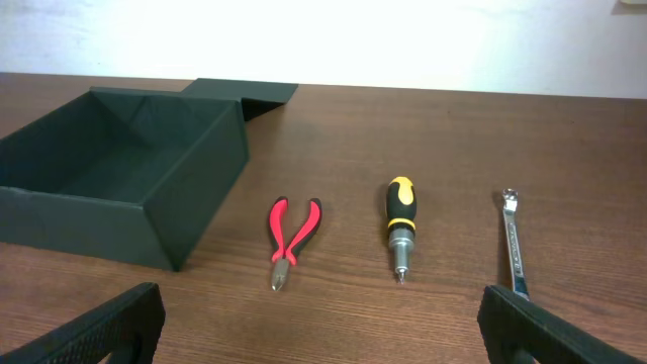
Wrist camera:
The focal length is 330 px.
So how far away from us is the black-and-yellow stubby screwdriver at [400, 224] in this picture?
298 mm

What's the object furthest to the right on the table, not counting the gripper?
It's a silver wrench.

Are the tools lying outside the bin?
Yes, the tools are all lying on the table outside the bin.

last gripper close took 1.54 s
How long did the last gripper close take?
The last gripper close took 1.54 s.

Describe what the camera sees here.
A dark open bin sits at the left of a brown wooden table, with red-handled pliers, a yellow and black screwdriver and a silver wrench laid out beside it, and black gripper fingers at the bottom corners.

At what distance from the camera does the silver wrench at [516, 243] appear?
305 mm

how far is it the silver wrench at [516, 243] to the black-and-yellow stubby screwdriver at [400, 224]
112 mm

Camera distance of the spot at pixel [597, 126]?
473 mm

